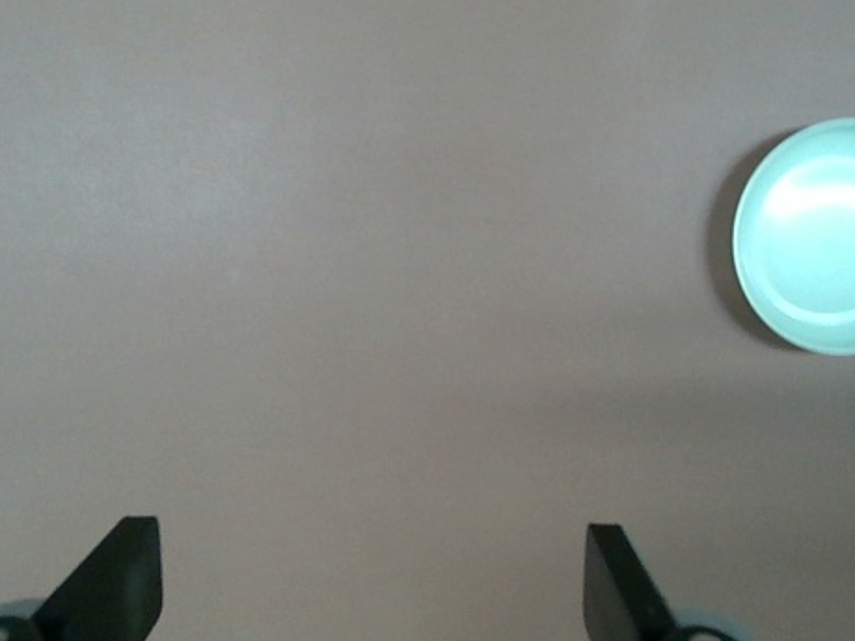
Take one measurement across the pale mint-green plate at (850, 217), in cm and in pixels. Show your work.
Physical span ≈ 20.0 cm
Edge pixels: (848, 118), (848, 353)
Span in pixels = 353 − 118 = 235 px
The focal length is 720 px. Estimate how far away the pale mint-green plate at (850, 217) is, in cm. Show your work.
Depth = focal length × physical span / span in pixels = 720 × 20.0 / 235 = 61.3 cm
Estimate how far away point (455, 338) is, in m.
0.635
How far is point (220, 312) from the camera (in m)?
0.631
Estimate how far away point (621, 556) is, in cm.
13.3
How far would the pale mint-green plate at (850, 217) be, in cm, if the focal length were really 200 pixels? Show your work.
Depth = focal length × physical span / span in pixels = 200 × 20.0 / 235 = 17.0 cm
